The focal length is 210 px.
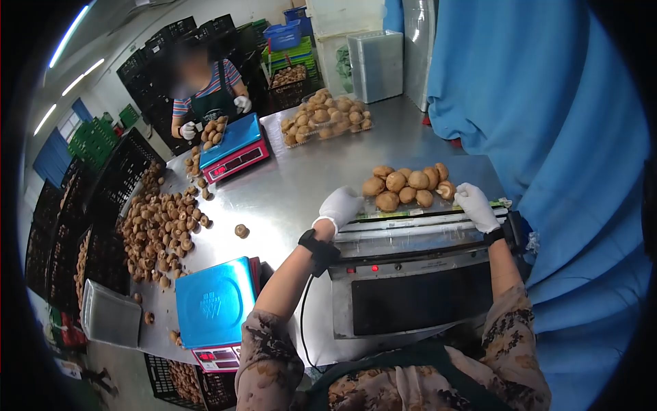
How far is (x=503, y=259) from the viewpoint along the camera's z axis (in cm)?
29.5

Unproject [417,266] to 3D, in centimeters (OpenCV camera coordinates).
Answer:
(17.9, 13.4, 43.9)

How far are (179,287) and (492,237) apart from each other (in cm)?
79.5

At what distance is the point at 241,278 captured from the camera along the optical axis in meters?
0.474

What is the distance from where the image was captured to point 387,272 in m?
0.448

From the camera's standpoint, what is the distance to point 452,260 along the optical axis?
427mm

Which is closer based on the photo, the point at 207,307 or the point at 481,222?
the point at 481,222

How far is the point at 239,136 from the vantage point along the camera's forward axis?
0.761 metres

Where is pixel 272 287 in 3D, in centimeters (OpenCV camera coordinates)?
(-10.1, 12.3, 29.3)

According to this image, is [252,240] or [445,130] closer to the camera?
[252,240]

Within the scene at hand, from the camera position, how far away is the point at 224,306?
43.4 cm

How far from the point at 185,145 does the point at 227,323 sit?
2.066m

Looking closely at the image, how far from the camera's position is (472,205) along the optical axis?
0.370 metres

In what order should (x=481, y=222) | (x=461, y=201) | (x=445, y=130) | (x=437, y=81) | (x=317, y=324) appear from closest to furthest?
1. (x=481, y=222)
2. (x=461, y=201)
3. (x=317, y=324)
4. (x=437, y=81)
5. (x=445, y=130)

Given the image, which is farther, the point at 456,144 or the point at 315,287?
the point at 456,144

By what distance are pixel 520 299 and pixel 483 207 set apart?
201 millimetres

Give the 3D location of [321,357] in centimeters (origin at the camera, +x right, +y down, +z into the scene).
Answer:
(-4.4, 39.1, 44.1)

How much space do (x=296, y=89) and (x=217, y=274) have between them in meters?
1.701

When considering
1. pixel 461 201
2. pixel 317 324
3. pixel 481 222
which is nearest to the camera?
pixel 481 222

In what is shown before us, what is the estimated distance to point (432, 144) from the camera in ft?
2.853

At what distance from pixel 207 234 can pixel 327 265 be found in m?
0.555

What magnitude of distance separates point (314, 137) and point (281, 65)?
1711 mm

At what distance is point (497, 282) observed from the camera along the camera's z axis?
0.974 feet
